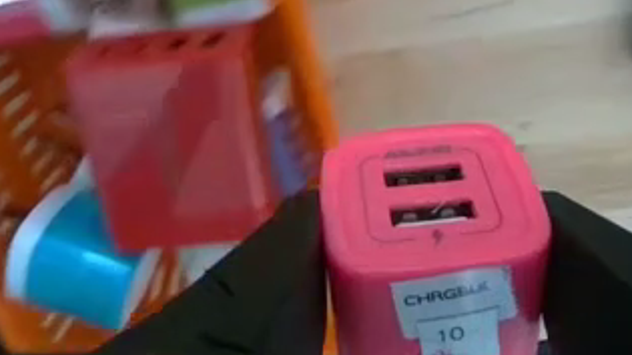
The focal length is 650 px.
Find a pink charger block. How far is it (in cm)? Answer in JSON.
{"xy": [436, 219], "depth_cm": 8.9}
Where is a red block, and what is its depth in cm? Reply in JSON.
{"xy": [163, 97], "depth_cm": 15.3}
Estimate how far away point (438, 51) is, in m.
0.213
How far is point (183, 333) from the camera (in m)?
0.061
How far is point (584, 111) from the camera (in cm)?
22.6
